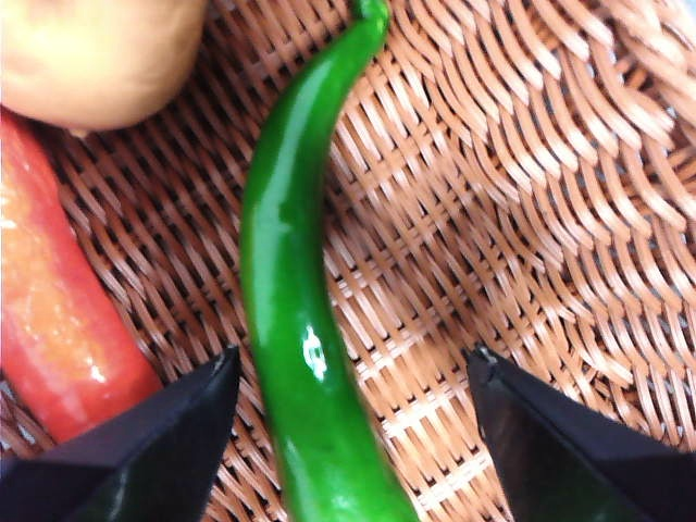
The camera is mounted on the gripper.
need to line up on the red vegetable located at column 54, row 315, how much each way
Left 0.070 m, up 0.019 m.
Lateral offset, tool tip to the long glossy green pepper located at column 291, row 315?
Left 0.015 m.
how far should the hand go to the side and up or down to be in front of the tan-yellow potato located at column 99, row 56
Left 0.051 m, up 0.075 m.
